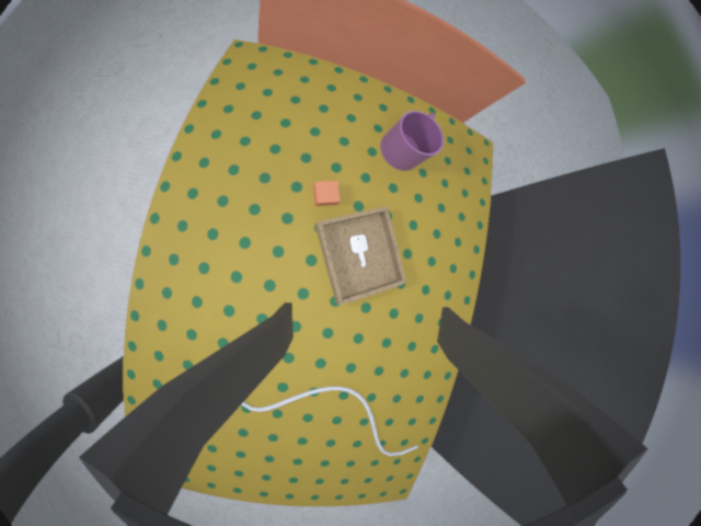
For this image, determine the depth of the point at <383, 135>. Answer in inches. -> 17.8
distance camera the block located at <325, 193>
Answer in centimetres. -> 39.8
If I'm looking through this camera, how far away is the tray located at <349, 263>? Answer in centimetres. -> 42.6
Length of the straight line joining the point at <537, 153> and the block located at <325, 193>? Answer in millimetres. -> 1957
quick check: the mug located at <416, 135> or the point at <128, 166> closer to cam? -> mug located at <416, 135>
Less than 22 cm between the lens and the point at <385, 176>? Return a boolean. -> False
